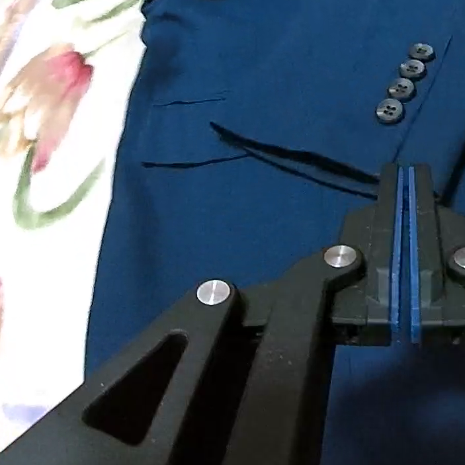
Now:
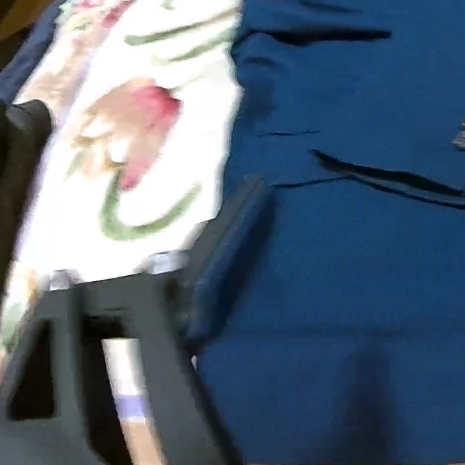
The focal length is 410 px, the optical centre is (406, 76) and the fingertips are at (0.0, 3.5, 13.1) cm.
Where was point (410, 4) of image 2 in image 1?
out of view
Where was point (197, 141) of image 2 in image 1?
[104, 113]
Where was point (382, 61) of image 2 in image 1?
[307, 13]
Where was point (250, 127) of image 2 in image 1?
[150, 96]
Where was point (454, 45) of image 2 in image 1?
out of view
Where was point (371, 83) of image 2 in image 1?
[290, 40]
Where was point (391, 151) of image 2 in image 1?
[301, 125]
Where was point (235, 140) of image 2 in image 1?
[133, 111]
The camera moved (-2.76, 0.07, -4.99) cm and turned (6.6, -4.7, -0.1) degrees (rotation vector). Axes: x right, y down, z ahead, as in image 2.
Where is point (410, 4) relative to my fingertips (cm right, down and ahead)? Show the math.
Same point in image 1: out of view, so can't triangulate
Depth by eye: about 36.8 cm
Right of the camera = (x - centre x) * depth / focal length = (410 - 406) * 36.8 / 410 = 0.4 cm
Down from the camera = (y - centre y) * depth / focal length = (4 - 76) * 36.8 / 410 = -6.5 cm
Offset = (right, down, depth) - fingertips = (0.4, -6.5, 36.8) - (0.0, 3.5, 13.1) = (0.4, -10.0, 23.7) cm
If I closed now, would that point be between the fingertips? no
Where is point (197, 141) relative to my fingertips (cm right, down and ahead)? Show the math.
Same point in image 1: (104, 113)
Lens distortion: too large to triangulate
Depth by eye: about 29.1 cm
Right of the camera: about -16.6 cm
Down from the camera: about 5.1 cm
Offset = (right, down, depth) - fingertips = (-16.6, 5.1, 29.1) - (0.0, 3.5, 13.1) = (-16.6, 1.6, 16.0) cm
If I closed now, would that point be between the fingertips? no
